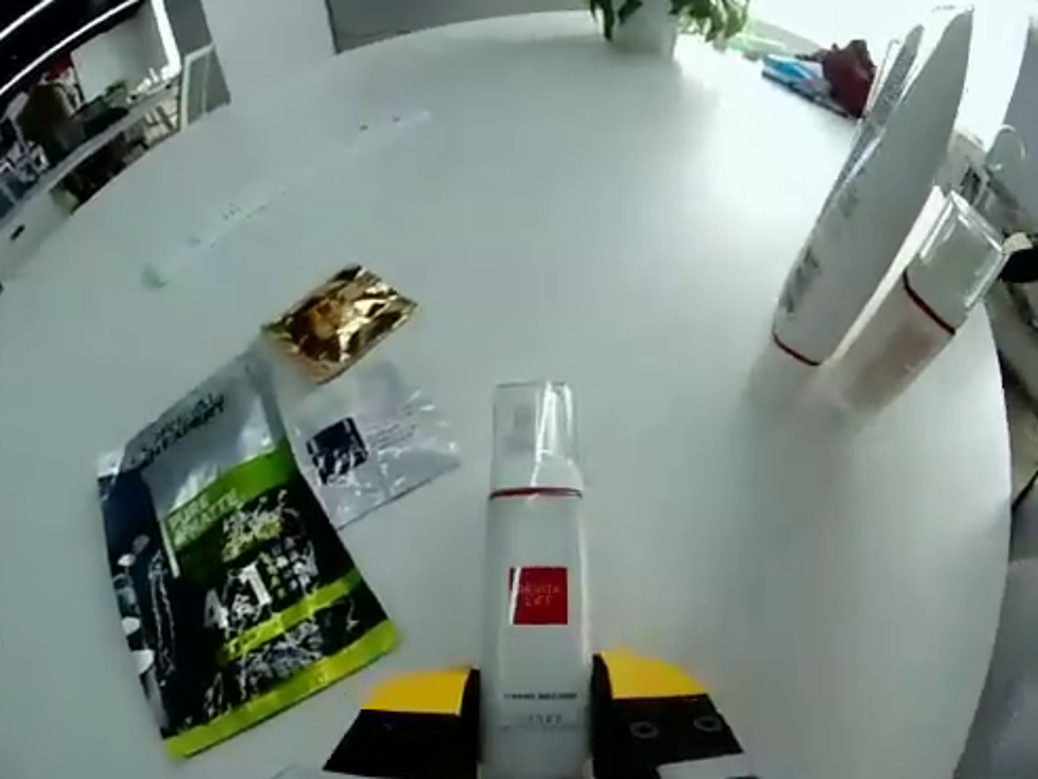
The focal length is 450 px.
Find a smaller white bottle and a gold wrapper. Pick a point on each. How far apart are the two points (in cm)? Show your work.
Smaller white bottle: at (534, 623), depth ≈ 10.1 cm
Gold wrapper: at (334, 328), depth ≈ 20.0 cm
Offset across the image ≈ 13.6 cm
Depth offset = 20.0 - 10.1 = 9.9 cm
Distance = sqrt(offset across the image^2 + depth offset^2) = sqrt(13.6^2 + 9.9^2) = 16.8 cm
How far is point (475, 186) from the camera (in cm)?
25.9
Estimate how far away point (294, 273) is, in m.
0.225
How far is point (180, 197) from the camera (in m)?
0.315
